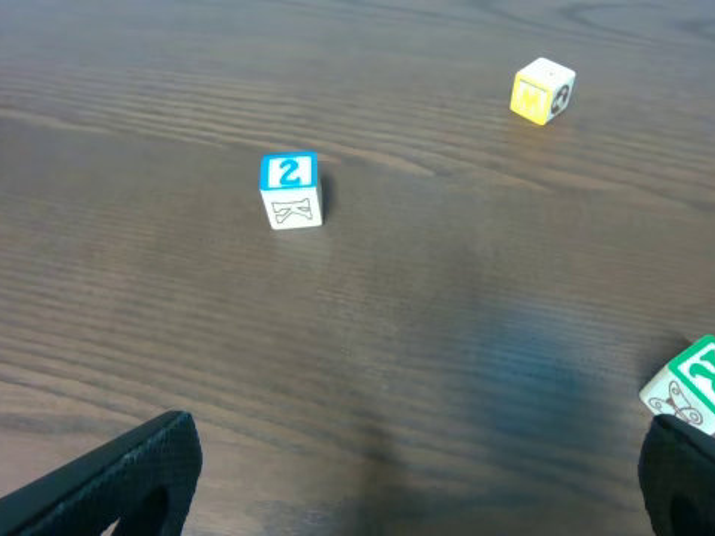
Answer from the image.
how far left-right is the block located at (708, 386) relative to the hand

Right 11.7 cm.

Tool tip moves 4 cm along its heading. Still short of the block located at (708, 386) afterwards? (yes/no)

Yes.

